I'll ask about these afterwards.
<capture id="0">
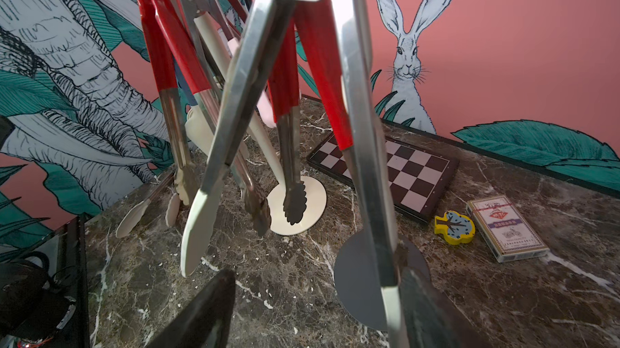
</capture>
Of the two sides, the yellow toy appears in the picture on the right.
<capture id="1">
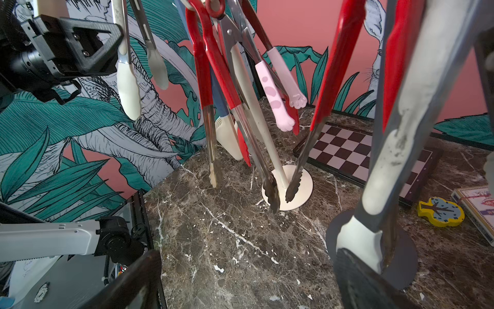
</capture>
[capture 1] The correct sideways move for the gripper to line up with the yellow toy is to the right.
